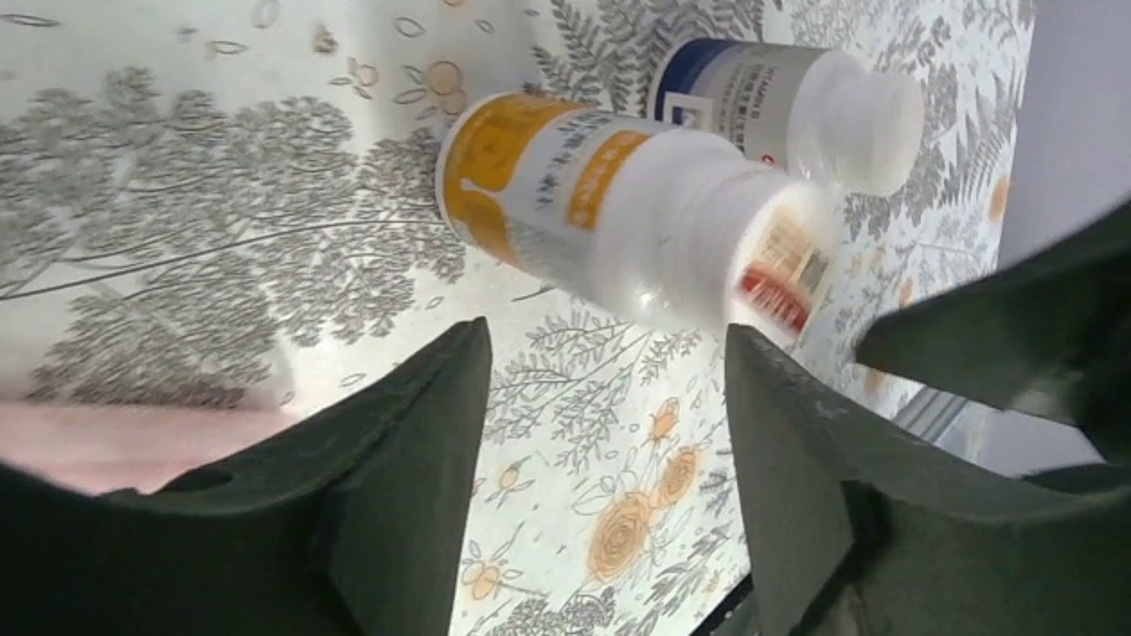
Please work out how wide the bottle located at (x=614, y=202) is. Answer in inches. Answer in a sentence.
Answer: From the image, the width of the bottle located at (x=614, y=202) is estimated at 1.9 in.
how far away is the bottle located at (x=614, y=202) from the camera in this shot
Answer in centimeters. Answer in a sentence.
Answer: The bottle located at (x=614, y=202) lies at roughly 18.0 cm from the camera.
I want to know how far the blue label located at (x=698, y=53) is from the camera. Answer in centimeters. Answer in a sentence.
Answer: Looking through the camera, the blue label located at (x=698, y=53) is about 27.7 cm away.
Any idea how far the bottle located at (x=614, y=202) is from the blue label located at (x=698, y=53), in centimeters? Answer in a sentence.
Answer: In the real scene, the bottle located at (x=614, y=202) and the blue label located at (x=698, y=53) are separated by 11.7 cm, point to point.
